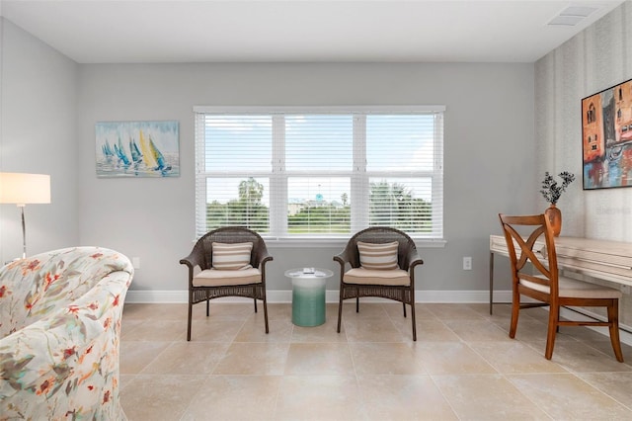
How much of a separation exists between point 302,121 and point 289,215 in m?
1.02

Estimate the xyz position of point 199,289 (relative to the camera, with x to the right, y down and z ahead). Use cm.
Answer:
(-92, 62, 243)

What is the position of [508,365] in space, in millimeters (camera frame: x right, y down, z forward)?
(1232, 992, 1974)

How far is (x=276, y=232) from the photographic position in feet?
10.8

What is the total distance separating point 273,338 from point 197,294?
70cm

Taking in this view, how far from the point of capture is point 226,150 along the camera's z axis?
3.29m

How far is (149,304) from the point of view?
322cm

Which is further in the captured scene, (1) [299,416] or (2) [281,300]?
(2) [281,300]

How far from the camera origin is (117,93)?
3.26 metres

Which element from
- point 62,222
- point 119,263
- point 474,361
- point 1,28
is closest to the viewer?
point 119,263

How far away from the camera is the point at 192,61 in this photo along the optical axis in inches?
127

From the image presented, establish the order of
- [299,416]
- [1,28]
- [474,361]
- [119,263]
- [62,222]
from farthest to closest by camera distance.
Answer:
[62,222] > [1,28] > [474,361] > [299,416] > [119,263]

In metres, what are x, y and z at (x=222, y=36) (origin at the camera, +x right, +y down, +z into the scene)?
(-0.83, -1.55, 2.74)

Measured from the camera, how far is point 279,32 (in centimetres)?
267

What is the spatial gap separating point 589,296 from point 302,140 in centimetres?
263

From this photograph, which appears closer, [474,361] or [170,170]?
[474,361]

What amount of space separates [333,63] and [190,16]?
1.42 meters

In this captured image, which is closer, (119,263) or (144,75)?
(119,263)

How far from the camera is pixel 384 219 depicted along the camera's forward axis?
10.8ft

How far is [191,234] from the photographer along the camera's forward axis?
10.8 ft

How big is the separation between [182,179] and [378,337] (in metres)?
2.48

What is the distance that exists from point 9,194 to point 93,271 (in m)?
1.54

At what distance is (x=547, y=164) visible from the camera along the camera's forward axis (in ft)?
10.1
